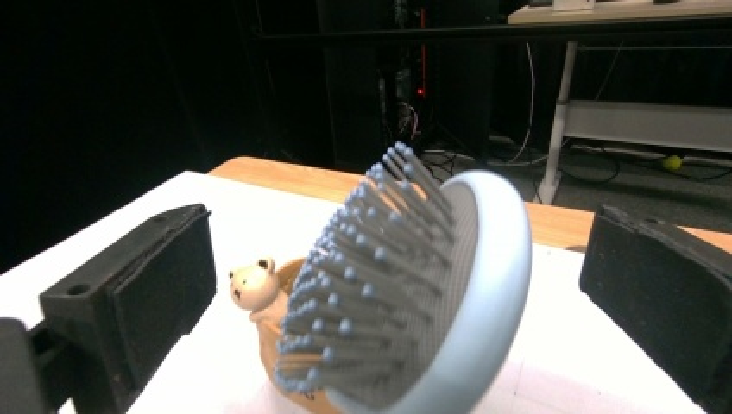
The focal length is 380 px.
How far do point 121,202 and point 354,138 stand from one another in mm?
868

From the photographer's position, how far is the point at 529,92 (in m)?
1.537

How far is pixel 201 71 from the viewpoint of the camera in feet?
4.391

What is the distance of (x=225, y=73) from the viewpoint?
1421 millimetres

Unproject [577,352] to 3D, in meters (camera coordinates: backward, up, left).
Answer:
(-0.248, -0.097, -0.141)

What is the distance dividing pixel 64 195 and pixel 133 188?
7.56 inches

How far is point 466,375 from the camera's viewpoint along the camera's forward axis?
76mm

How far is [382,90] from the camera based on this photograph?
177.7 cm

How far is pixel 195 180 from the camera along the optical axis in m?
0.545

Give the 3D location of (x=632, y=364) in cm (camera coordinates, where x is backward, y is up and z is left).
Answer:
(-23.6, -10.1, -17.0)

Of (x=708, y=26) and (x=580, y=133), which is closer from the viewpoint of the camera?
(x=708, y=26)

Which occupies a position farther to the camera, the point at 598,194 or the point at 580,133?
the point at 598,194

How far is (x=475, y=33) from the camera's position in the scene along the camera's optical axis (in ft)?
3.079

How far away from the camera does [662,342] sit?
0.235ft

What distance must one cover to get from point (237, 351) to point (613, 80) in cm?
170.8

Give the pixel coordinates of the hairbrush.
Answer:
[406,294]

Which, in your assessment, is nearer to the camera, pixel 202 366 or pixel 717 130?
pixel 202 366

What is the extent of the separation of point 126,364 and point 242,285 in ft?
0.464
